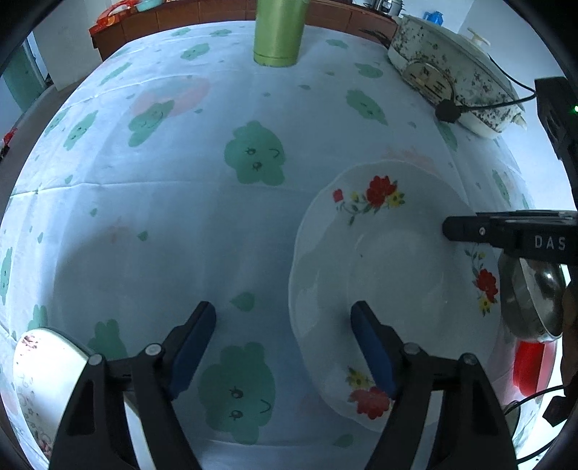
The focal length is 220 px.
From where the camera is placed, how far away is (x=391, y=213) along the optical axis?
14.2 cm

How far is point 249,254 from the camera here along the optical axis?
0.131 metres

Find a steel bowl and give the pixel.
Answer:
(531, 300)

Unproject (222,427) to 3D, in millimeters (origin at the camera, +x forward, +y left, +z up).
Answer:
(96, 36, -107)

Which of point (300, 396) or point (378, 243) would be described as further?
point (378, 243)

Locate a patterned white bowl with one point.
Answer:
(39, 383)

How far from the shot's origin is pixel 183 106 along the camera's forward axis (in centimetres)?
16.7

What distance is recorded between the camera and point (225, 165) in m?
0.148

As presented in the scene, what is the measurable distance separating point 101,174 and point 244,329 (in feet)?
0.580

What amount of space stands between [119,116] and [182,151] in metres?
0.122

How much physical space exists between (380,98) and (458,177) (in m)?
0.132

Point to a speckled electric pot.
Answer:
(455,72)

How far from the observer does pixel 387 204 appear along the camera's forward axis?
0.138m

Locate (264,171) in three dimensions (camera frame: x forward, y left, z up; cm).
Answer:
(15.0, 1.3, 5.4)

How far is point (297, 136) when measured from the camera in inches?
6.48

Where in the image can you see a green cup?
[278,32]

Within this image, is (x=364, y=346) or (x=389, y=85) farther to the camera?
(x=389, y=85)

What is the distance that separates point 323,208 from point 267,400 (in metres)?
0.113

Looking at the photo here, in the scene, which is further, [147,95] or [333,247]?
[147,95]

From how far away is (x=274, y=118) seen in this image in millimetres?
169

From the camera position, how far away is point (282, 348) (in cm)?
11.6
